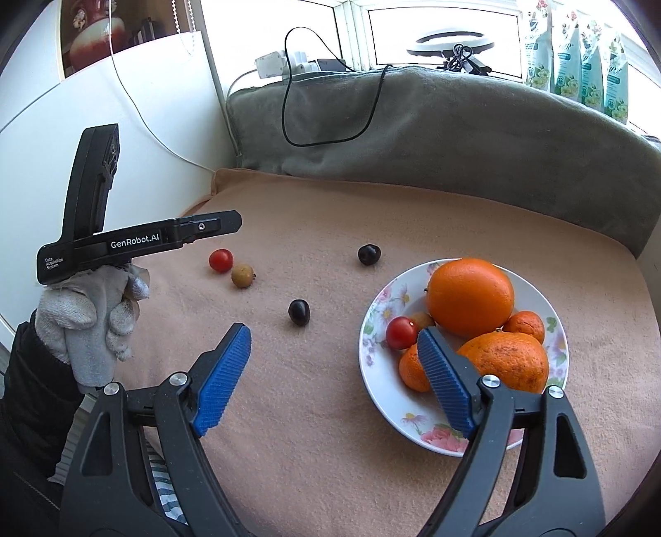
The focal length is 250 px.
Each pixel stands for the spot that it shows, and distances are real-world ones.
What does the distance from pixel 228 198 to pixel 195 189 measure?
0.272 ft

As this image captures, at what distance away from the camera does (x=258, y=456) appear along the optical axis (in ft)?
0.483

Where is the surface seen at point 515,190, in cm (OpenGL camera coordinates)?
(25.9, 10.0, -28.2)

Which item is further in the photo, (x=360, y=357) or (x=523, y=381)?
(x=360, y=357)

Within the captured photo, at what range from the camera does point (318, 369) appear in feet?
0.660

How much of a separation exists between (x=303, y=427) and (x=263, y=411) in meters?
0.037

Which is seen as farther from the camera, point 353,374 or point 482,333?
point 353,374

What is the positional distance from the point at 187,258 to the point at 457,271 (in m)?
0.368

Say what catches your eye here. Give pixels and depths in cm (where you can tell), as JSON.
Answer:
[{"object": "black cable", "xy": [330, 141]}, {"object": "grey blanket", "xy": [434, 132], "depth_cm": 28.4}, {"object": "white wall", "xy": [124, 108]}, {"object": "tan round fruit", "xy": [242, 276], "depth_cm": 28.6}, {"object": "cherry tomato", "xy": [402, 333], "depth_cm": 17.8}, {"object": "floral plate", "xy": [417, 421], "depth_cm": 13.6}]

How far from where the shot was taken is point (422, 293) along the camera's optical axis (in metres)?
0.223

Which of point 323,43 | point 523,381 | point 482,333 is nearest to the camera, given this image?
point 523,381

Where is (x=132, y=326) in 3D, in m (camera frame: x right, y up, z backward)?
(-0.166, -0.055, -0.159)

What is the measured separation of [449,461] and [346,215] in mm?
323

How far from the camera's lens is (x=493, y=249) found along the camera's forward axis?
267 mm

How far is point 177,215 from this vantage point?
45.2cm

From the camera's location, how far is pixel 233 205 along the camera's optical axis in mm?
453

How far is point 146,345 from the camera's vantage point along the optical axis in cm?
23.8

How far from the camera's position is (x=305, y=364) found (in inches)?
8.13
